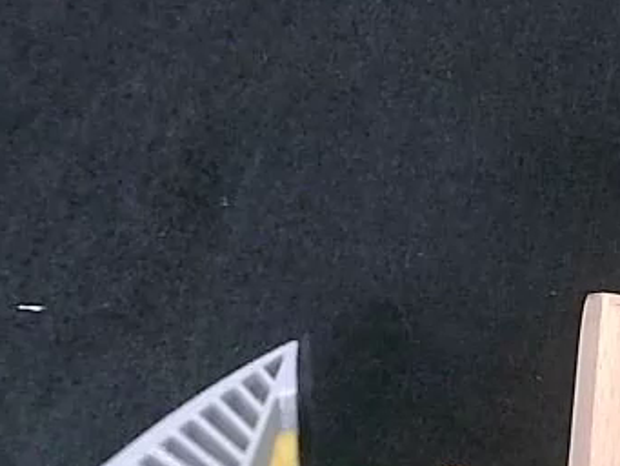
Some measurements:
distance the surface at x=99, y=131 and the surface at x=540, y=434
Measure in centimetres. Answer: 10.8
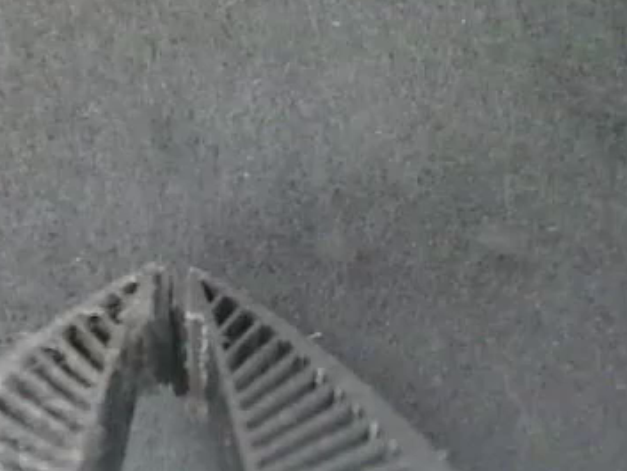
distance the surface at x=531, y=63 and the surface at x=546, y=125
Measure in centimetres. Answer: 1.1
